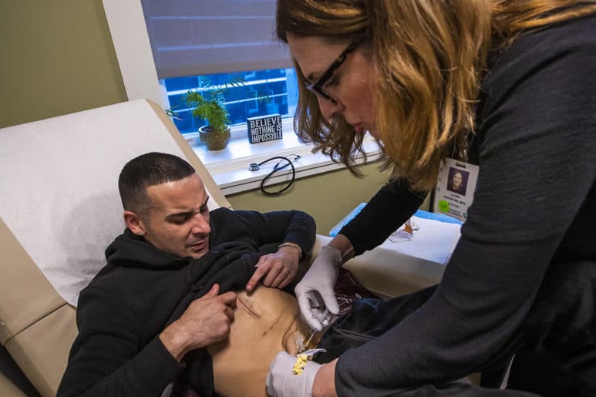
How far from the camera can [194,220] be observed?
1.09m

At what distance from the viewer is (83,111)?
137 centimetres

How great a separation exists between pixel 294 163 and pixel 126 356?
123cm

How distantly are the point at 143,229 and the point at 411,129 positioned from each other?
2.61 ft

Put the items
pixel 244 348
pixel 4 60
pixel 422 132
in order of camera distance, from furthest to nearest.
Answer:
pixel 4 60, pixel 244 348, pixel 422 132

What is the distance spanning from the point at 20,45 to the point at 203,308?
1123 millimetres

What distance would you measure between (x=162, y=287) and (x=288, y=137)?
4.45 ft

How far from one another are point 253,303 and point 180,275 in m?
0.21

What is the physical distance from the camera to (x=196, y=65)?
1.79 m

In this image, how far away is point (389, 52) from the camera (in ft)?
1.84

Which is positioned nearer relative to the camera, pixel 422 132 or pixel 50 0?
pixel 422 132

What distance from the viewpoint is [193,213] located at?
3.56 feet

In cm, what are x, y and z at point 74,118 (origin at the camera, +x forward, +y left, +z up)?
(130, 71, 25)

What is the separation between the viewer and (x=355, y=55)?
61cm

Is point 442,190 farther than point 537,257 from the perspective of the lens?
Yes

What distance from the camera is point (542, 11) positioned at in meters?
0.53

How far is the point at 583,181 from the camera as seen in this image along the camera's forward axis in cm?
46

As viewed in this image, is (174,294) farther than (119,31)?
No

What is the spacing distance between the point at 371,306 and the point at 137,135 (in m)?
0.95

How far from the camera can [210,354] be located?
3.29ft

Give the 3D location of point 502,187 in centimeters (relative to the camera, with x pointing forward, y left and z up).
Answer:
(50, -28, 1)

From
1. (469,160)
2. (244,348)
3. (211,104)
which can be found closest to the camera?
(469,160)

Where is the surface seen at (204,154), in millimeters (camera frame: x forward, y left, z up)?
(1986, 462, 219)
